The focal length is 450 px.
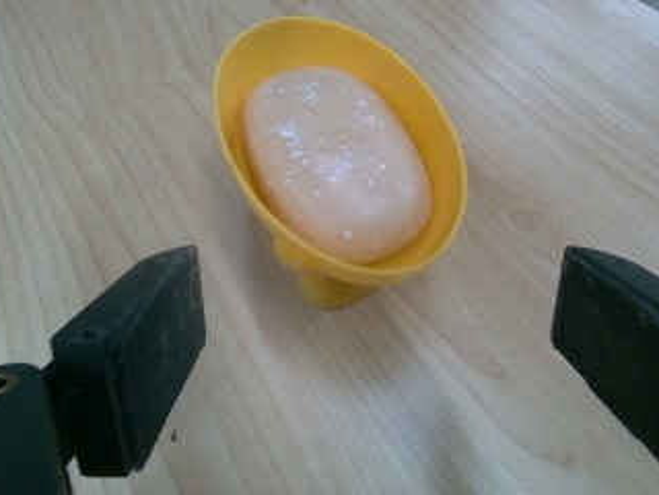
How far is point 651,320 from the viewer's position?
0.229 feet

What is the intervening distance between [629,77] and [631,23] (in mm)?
55

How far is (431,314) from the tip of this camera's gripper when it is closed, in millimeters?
65

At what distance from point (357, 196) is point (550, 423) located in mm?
99

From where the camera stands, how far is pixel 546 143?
0.705ft

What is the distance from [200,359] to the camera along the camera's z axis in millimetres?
164

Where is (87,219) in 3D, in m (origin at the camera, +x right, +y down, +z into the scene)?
(-0.107, -0.012, 0.201)

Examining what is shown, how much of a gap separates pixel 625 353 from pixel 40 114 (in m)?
0.279

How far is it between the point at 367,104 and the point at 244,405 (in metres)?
0.115

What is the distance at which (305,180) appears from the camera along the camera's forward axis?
0.143 m

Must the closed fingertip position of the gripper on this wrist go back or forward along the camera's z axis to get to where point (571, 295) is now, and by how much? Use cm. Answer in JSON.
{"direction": "back", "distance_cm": 2.1}

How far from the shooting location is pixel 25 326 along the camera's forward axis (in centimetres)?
17.3

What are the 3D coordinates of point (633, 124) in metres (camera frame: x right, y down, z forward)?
(0.153, -0.062, 0.220)

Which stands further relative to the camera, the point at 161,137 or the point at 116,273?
the point at 161,137

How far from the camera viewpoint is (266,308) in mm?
174

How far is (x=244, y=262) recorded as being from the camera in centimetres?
18.5

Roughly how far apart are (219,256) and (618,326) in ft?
0.482

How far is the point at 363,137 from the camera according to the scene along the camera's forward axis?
152 millimetres

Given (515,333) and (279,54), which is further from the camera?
(279,54)

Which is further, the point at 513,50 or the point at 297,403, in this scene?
the point at 513,50

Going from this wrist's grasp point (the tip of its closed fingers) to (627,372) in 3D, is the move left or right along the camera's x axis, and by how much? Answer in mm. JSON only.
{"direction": "right", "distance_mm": 40}

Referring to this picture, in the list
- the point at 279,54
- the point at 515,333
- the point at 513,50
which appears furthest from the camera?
the point at 513,50

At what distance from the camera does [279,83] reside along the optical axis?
0.554 ft

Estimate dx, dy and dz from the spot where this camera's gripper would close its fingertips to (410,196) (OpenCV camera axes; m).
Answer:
(0.014, -0.025, 0.031)

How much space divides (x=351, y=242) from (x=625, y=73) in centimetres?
21.1

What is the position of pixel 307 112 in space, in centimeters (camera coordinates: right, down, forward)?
(-0.8, -4.8, 15.9)

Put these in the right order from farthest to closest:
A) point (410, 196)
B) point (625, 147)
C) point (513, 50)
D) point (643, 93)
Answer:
point (513, 50)
point (643, 93)
point (625, 147)
point (410, 196)
